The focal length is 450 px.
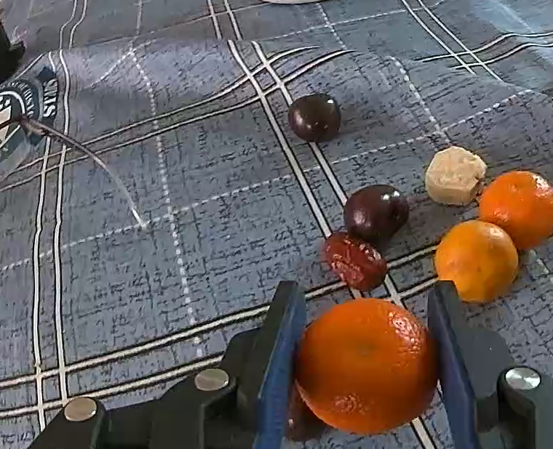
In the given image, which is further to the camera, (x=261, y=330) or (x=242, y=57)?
(x=242, y=57)

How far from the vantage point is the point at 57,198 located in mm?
254

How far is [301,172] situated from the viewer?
237 mm

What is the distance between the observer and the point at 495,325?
16.7cm

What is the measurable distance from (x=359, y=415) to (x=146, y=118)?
24.7cm

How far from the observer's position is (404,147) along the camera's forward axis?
23.7 cm

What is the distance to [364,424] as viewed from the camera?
96 millimetres

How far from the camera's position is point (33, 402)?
0.178 meters

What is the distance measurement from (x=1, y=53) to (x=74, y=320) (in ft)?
1.013

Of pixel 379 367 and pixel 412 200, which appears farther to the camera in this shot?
pixel 412 200

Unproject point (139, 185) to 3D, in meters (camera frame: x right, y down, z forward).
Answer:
(-0.079, -0.021, 0.249)

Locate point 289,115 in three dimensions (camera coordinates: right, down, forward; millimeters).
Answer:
(7, -61, 247)

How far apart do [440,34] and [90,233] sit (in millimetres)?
281

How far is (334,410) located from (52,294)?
0.175m

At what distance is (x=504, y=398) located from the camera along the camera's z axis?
72mm

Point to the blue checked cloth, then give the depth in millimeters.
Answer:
[151,139], 274 millimeters

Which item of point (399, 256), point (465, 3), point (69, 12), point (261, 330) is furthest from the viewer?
point (69, 12)

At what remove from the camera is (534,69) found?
0.863ft
